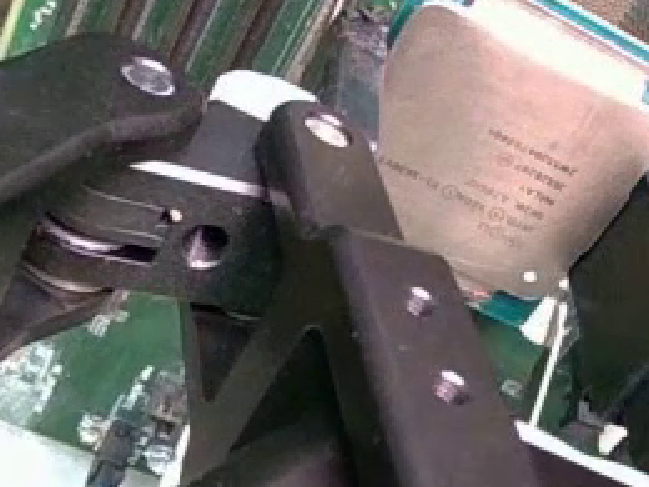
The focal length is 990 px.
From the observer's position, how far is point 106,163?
0.097 meters

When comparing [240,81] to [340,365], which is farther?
[240,81]

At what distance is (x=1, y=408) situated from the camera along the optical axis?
0.241 m

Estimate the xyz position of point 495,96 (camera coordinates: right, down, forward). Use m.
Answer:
(0.024, -0.021, 0.138)

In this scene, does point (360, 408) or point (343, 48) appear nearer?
point (360, 408)

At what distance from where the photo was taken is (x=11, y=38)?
144mm

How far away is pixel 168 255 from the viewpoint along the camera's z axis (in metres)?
0.106

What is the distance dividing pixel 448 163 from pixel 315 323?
0.063 metres

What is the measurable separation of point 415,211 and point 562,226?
0.023m

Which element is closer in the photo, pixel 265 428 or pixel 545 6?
pixel 265 428

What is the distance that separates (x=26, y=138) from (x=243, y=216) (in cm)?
2.6

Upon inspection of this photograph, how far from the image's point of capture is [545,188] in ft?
0.478

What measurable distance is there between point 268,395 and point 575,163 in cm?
7.0

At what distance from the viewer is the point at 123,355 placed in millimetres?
227

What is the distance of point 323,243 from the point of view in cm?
9.0

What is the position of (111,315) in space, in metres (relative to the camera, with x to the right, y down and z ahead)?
(-0.045, 0.015, 0.220)

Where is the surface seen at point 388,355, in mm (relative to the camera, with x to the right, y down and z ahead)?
(5, 9, 77)

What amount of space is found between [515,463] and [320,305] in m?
0.023

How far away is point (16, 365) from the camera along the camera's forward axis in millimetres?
232

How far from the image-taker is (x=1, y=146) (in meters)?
0.086

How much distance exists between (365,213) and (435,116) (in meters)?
0.045
